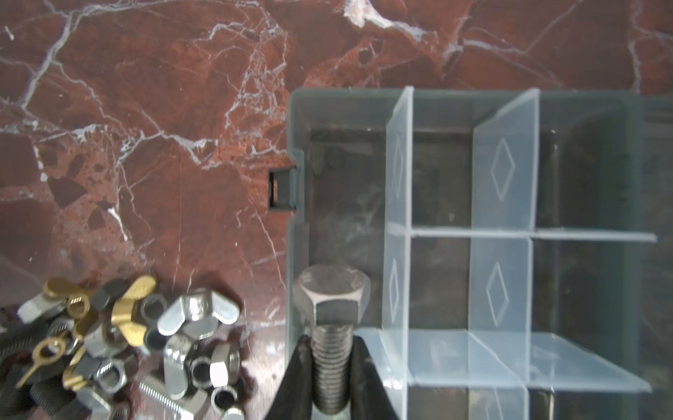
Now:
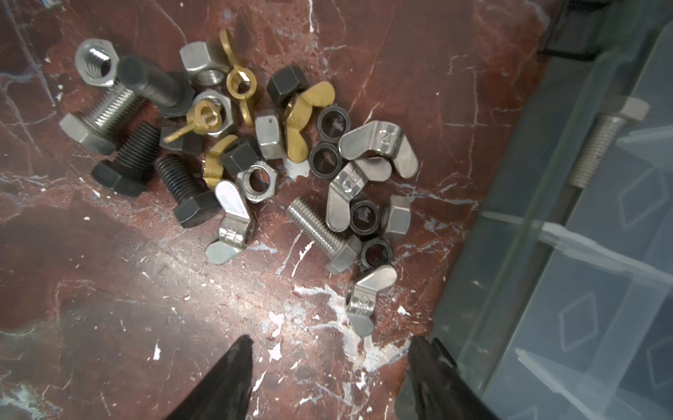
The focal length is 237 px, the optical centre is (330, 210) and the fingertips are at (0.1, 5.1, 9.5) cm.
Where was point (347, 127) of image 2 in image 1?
[164, 308]
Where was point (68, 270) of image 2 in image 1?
out of view
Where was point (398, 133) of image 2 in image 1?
[204, 298]
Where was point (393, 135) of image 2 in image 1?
[201, 301]
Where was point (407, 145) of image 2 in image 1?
[219, 299]
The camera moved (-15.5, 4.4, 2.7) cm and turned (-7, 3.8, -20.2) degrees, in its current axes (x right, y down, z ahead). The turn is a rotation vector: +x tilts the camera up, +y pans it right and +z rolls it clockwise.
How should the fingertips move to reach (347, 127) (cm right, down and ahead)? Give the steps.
Same point in image 1: (164, 308)
Lens distortion: small
Corrected for the turn = (164, 308) rotated by (7, -3.8, 20.2) degrees = (125, 214)
Shift in x = 125 - 347 = -222 px
Pixels from centre = 125 - 330 = -205 px
Depth = (focal length · move right - pixels from centre · move ahead) / shift = (237 · (-15.5) - (-205) · 2.7) / (-222) = (-3673.5 - (-553.5)) / (-222) = -3120 / (-222) = 14.1 cm
Right of the camera ≈ 1.0 cm
Down from the camera ≈ -4.6 cm
Offset = (right, down, depth) - fingertips = (1.0, -4.6, 14.1) - (0.1, 5.1, 9.5) = (0.9, -9.7, 4.6) cm
If I closed now, would that point be between the fingertips? no
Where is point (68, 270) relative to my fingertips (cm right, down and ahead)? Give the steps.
Same point in image 1: out of view, so can't triangulate
Estimated depth ≈ 15.8 cm
Right of the camera ≈ -17.5 cm
Down from the camera ≈ 3.7 cm
Offset = (right, down, depth) - fingertips = (-17.5, 3.7, 15.8) - (0.1, 5.1, 9.5) = (-17.6, -1.4, 6.3) cm
If I closed now, would that point be between the fingertips? no
